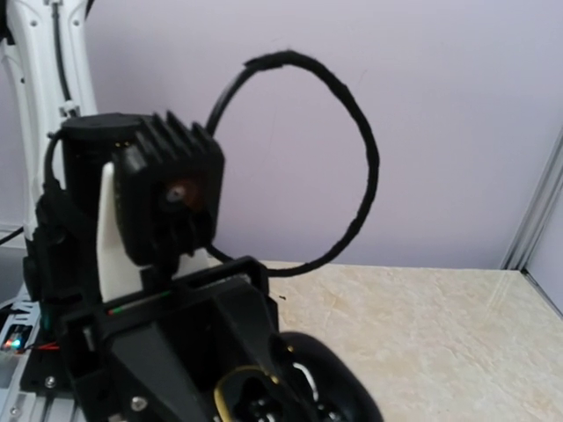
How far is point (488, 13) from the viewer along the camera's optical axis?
60.5cm

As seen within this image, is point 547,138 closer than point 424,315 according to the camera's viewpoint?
No

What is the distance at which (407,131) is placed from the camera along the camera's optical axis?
0.685m

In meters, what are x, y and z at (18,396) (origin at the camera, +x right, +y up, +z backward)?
(-0.269, -0.192, -0.407)

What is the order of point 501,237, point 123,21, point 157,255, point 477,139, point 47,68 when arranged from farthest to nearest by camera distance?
point 501,237
point 477,139
point 123,21
point 47,68
point 157,255

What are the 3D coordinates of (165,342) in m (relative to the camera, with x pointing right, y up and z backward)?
(-0.041, -0.049, -0.160)

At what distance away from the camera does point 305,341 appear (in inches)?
5.43

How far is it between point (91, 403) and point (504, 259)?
0.875 metres

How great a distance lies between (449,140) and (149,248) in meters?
0.651

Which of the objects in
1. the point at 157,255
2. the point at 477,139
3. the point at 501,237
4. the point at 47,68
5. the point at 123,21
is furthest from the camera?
the point at 501,237

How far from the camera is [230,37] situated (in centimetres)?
57.7

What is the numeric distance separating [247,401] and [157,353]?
1.59 inches

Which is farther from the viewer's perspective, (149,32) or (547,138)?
(547,138)

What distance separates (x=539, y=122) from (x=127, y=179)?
0.782 meters

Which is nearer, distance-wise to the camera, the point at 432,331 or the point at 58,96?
the point at 58,96

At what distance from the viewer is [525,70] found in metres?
0.660

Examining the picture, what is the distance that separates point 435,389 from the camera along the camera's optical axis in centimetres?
51.5

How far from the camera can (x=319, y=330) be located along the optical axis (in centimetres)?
58.6

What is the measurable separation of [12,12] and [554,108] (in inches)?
31.55

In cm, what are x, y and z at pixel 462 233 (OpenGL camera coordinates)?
(34.8, -4.1, -80.8)

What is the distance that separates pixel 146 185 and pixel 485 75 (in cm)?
66.8

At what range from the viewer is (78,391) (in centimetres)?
16.8

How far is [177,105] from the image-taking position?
2.008 feet
